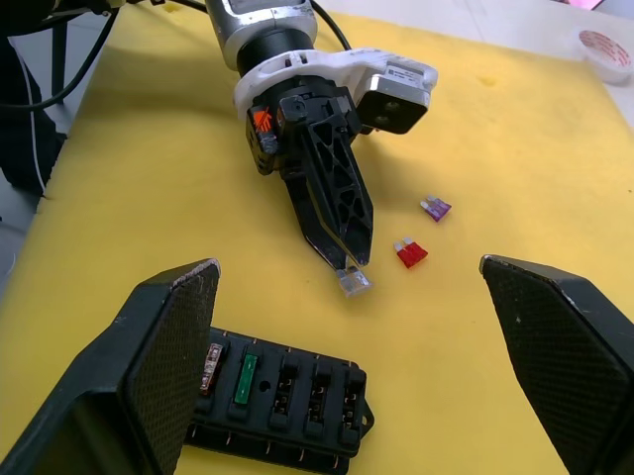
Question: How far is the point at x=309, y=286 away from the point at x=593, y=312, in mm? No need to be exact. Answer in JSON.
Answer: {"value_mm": 168}

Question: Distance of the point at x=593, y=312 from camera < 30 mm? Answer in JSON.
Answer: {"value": false}

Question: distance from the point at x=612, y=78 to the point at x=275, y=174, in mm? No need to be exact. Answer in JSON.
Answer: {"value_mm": 526}

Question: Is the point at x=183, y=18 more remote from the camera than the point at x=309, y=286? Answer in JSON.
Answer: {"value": true}

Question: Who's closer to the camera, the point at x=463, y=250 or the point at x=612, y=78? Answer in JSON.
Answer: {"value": "point at x=463, y=250"}

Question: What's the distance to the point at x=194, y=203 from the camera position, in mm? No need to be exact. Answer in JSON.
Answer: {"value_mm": 237}

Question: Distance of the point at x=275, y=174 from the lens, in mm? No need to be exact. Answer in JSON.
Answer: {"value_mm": 263}

